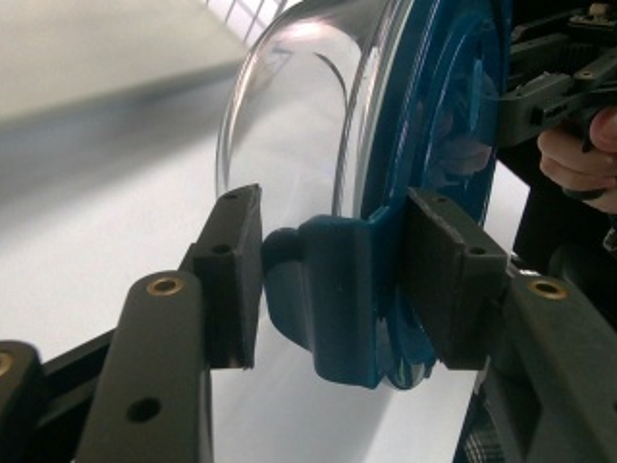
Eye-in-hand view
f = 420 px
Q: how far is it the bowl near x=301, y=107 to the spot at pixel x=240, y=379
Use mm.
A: approximately 142 mm
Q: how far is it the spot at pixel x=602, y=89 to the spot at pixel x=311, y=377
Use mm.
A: approximately 200 mm
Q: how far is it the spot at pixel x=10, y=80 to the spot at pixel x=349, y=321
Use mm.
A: approximately 239 mm
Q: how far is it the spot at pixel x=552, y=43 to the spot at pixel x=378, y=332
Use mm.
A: approximately 203 mm
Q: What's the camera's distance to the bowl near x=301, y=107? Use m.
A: approximately 0.137 m
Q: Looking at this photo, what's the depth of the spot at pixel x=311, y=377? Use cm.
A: approximately 23.4 cm
